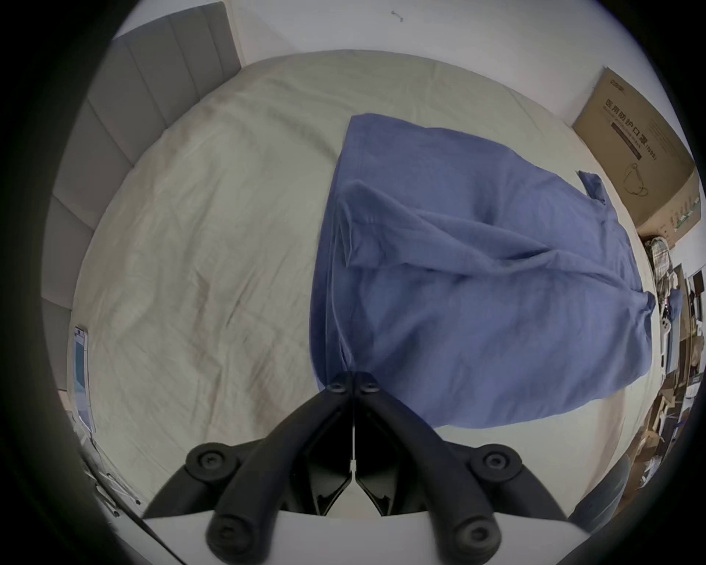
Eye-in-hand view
What's the distance between the spot at 500,424 and the spot at 211,262? Reply in plain English. Answer: The actual distance between the spot at 500,424 and the spot at 211,262 is close to 10.2 inches.
Please tell me the depth of the spot at 324,297 as seen from the camera. Reply in plain English. Answer: The depth of the spot at 324,297 is 5.3 inches.
Estimate the distance between the camera and the spot at 469,327. Reply in plain English. Answer: The depth at the spot at 469,327 is 5.0 inches.
Depth-wise, which is further back, the spot at 378,106 or the spot at 211,262? Reply in plain English. Answer: Checking the spot at 378,106 against the spot at 211,262, the farther from the camera turns out to be the spot at 378,106.
What's the camera's distance to the spot at 264,368? Reply in plain English. Answer: The distance from the camera to the spot at 264,368 is 4.7 inches.
Please verify whether the lens is less than 6 inches from the spot at 450,389. Answer: Yes
Based on this photo, what's the distance between the spot at 264,368 and the spot at 378,106? Reply in plain English. Answer: The spot at 378,106 lies at a distance from the spot at 264,368 of about 12.9 inches.
Is the spot at 500,424 in excess of 10 inches from the lens? Answer: No
